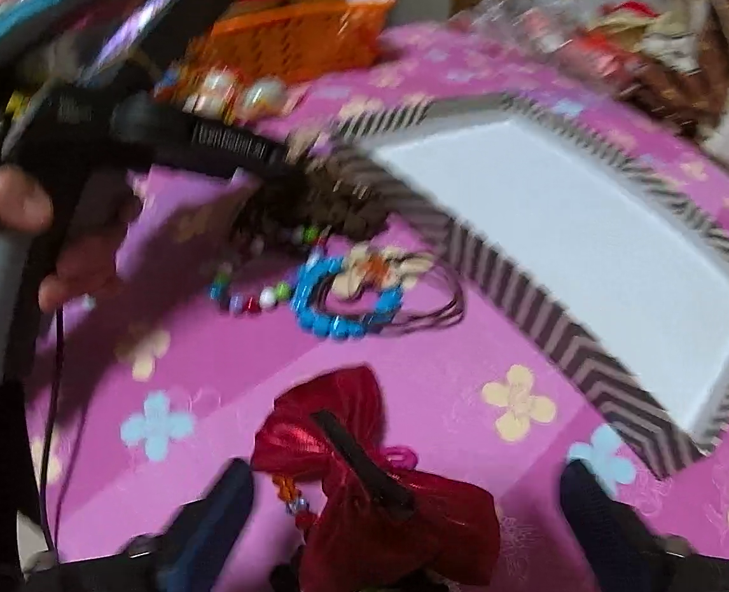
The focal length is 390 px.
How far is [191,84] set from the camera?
0.389 metres

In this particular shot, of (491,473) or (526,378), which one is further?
(526,378)

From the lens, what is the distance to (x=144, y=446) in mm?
165

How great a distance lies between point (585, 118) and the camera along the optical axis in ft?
1.489

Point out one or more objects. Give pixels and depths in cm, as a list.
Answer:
- red bow [378, 514]: 10.9 cm

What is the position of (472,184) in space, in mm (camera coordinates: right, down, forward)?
(85, -93, 302)

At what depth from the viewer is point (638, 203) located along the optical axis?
296mm

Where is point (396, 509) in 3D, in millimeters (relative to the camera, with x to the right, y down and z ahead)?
(9, 66, 109)

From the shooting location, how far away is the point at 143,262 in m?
0.259

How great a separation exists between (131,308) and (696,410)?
0.358 meters

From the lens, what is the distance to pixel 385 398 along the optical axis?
180mm

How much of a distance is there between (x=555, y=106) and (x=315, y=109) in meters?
0.330

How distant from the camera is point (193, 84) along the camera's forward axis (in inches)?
15.51

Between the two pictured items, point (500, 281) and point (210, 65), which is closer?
point (500, 281)

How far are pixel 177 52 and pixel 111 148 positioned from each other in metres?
0.062

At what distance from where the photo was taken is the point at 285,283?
226mm

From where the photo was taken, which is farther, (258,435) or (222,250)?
(222,250)

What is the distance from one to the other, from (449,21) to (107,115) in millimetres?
1053
